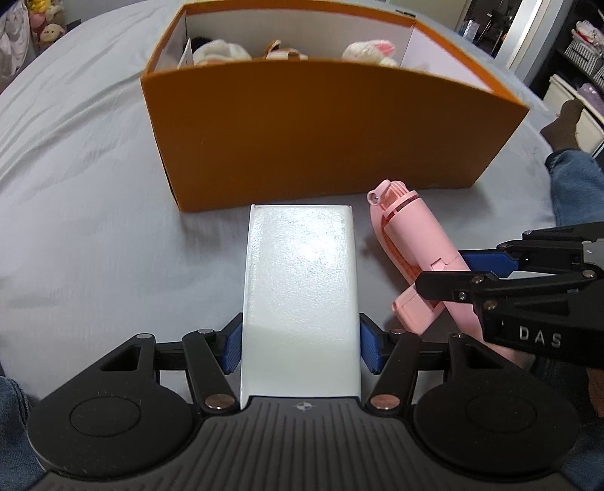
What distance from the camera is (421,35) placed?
257mm

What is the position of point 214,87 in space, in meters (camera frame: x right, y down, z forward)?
(-0.047, -0.088, 0.126)

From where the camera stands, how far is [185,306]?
0.174m

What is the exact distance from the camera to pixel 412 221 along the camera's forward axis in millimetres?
162

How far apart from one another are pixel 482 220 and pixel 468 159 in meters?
0.068

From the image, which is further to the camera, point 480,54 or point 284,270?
point 480,54

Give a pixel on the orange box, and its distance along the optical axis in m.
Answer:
(321, 139), 0.178 m

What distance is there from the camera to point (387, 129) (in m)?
0.180

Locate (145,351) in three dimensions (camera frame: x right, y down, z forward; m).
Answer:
(-0.051, 0.032, 0.077)

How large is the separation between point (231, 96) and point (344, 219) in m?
0.092

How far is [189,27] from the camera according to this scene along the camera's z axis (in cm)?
22.2

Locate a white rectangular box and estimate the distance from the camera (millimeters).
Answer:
(299, 279), 133 millimeters

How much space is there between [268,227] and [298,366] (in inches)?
2.75

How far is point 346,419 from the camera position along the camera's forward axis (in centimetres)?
5.5

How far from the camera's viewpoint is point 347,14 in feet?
0.822

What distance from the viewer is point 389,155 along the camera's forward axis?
0.675ft

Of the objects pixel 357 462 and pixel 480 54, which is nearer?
pixel 357 462

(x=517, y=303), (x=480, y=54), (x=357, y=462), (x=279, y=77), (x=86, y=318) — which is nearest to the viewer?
(x=357, y=462)

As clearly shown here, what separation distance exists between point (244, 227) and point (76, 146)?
23.3 cm

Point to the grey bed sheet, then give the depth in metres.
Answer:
(83, 196), 0.197 metres
